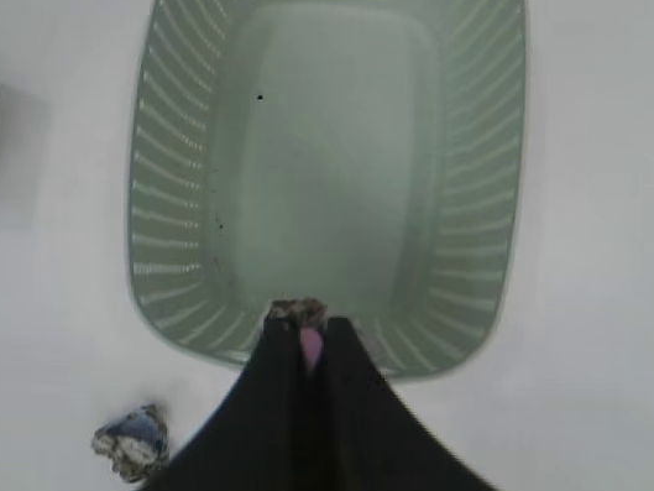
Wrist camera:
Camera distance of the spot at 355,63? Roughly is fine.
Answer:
Estimated at 34 centimeters.
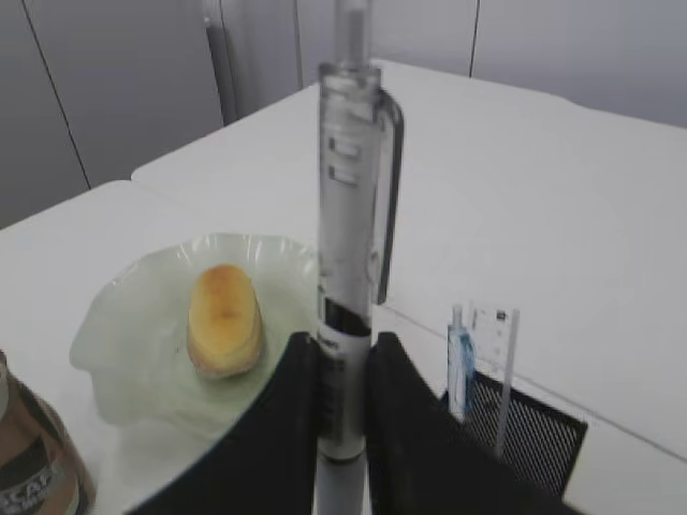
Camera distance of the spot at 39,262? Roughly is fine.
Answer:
Estimated at 59 centimeters.
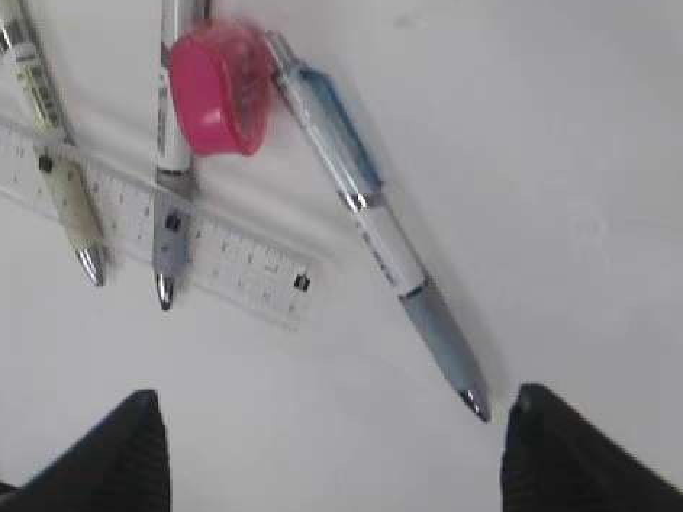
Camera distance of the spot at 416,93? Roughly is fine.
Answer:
Estimated at 23 centimeters.
